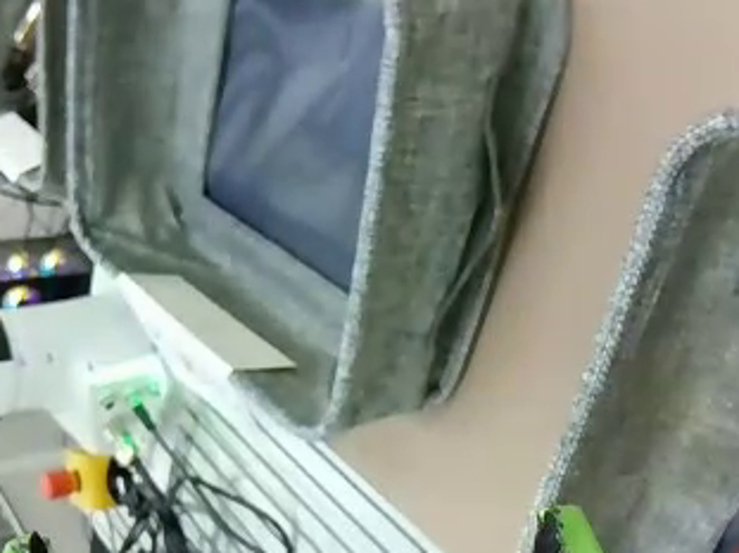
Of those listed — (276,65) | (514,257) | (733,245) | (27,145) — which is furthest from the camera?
(27,145)

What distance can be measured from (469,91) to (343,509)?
0.48 meters

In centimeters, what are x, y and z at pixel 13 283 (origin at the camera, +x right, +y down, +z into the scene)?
(-98.4, 1.1, 227.1)

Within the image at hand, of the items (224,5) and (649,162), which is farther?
(224,5)

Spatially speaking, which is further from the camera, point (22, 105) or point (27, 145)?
point (22, 105)

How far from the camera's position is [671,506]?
0.33 meters

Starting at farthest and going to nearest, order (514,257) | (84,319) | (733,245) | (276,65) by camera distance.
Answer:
(84,319) > (276,65) > (514,257) > (733,245)

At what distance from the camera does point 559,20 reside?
1.193 ft

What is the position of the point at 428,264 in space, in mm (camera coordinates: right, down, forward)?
(26, -5, 372)

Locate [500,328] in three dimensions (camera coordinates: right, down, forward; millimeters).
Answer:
(63, 24, 413)

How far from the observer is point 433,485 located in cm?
45.8

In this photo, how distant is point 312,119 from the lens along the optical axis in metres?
0.50

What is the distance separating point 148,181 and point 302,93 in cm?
14.5

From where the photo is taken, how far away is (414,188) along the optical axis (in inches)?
13.52

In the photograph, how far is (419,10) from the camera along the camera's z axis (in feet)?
1.02

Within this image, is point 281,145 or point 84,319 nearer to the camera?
point 281,145

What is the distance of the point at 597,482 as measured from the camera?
0.32m

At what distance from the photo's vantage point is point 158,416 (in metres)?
0.94

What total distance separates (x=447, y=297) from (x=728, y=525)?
0.16 metres

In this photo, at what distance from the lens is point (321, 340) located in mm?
482

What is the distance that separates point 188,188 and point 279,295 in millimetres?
120

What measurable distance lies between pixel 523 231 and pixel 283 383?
0.14m

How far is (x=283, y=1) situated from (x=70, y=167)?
0.18 m
